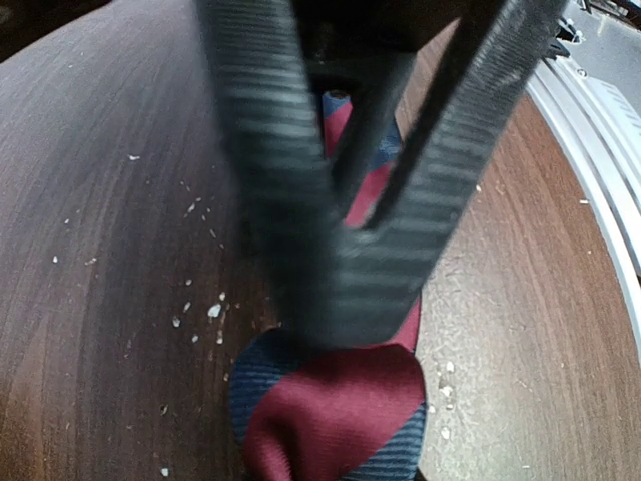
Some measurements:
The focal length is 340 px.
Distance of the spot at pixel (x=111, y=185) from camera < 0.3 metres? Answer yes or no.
yes
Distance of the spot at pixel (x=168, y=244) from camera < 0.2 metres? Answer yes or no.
yes
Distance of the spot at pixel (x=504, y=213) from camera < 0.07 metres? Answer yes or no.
no
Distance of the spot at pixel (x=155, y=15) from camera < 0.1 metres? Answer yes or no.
no
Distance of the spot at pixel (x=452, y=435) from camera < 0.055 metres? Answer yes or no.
no
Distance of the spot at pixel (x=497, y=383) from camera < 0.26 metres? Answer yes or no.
yes
